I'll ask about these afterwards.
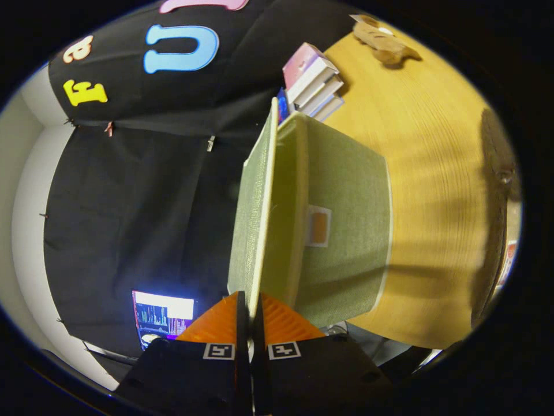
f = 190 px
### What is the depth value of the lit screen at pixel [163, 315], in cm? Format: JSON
{"estimate_cm": 68.2}

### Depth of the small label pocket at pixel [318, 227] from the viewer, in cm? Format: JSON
{"estimate_cm": 16.4}

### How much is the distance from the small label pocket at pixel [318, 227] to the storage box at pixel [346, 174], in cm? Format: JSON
{"estimate_cm": 7.6}

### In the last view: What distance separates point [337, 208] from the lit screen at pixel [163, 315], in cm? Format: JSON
{"estimate_cm": 101.7}

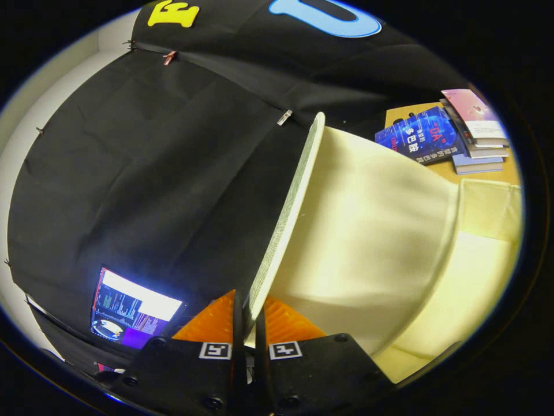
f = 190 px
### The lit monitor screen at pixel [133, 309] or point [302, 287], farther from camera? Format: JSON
{"estimate": "lit monitor screen at pixel [133, 309]"}

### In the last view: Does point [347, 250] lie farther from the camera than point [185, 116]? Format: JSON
{"estimate": false}

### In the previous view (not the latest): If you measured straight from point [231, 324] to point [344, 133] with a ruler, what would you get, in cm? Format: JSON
{"estimate_cm": 41.3}

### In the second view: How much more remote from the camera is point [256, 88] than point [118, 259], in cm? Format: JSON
{"estimate_cm": 16.5}

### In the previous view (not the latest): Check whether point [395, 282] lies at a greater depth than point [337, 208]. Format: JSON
{"estimate": true}

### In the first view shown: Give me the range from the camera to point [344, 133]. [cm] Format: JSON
{"estimate_cm": 35.9}

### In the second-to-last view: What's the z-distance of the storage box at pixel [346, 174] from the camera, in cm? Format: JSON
{"estimate_cm": 19.2}

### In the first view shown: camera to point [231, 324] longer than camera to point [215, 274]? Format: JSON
{"estimate": false}

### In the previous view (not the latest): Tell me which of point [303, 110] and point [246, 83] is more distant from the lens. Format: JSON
{"estimate": "point [246, 83]"}

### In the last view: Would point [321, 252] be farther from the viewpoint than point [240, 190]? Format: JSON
{"estimate": false}

